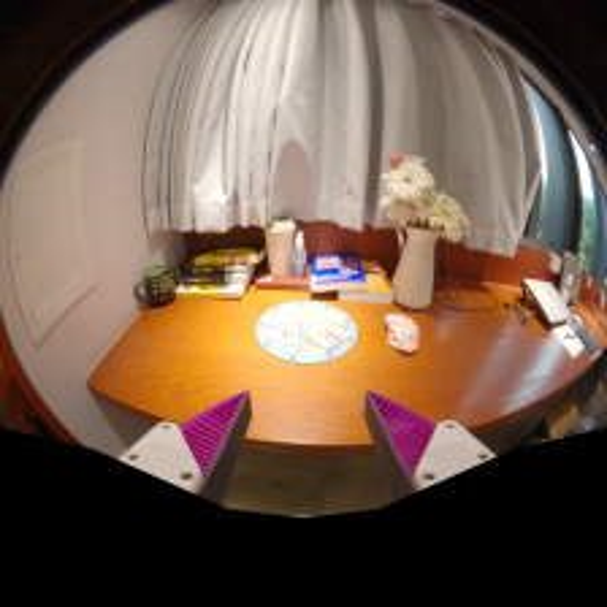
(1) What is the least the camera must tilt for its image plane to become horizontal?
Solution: 58°
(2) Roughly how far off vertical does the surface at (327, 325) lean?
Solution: 89°
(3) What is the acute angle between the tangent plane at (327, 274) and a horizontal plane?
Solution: 7°
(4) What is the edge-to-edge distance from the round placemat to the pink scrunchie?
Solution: 6 centimeters
